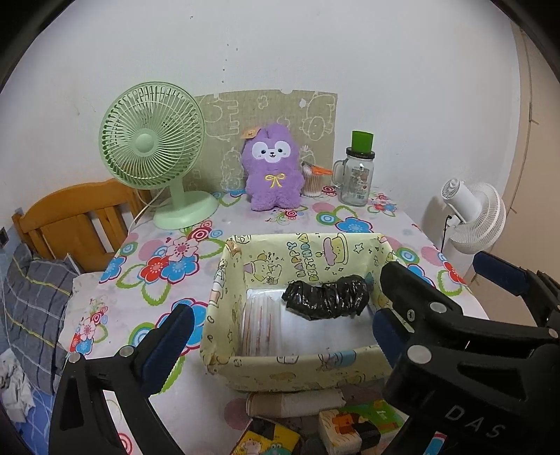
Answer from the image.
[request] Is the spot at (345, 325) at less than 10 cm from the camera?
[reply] No.
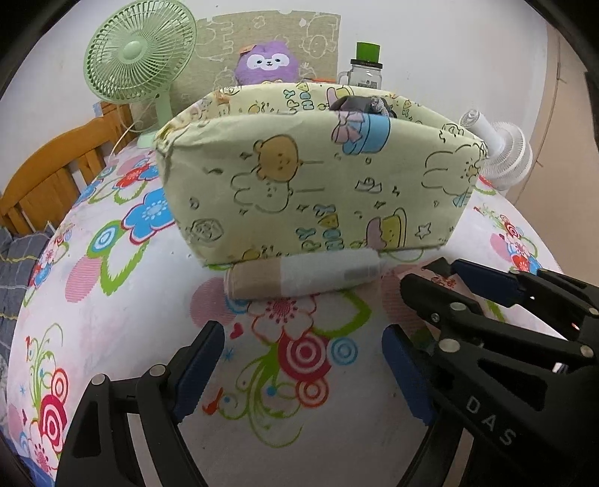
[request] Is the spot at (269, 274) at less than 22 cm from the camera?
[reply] Yes.
